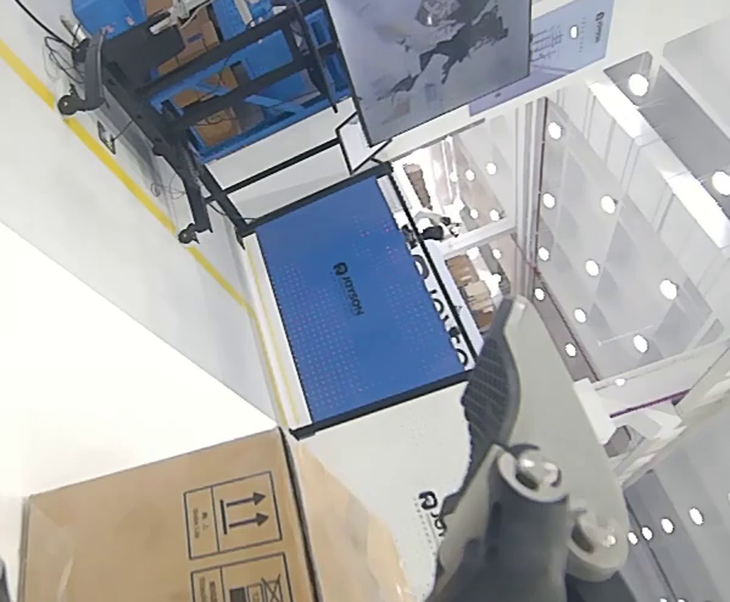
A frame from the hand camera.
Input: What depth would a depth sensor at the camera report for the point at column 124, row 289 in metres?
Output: About 2.00 meters
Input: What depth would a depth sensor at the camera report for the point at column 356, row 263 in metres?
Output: About 3.74 meters
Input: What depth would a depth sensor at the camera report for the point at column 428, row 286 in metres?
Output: About 3.63 meters
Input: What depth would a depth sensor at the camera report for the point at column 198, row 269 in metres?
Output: About 2.90 meters
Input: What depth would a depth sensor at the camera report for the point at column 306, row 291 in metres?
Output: About 3.73 meters
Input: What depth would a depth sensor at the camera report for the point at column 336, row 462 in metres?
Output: About 3.28 meters
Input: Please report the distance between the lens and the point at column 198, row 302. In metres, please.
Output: About 2.72 meters
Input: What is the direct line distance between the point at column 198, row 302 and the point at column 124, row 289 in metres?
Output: About 0.73 meters
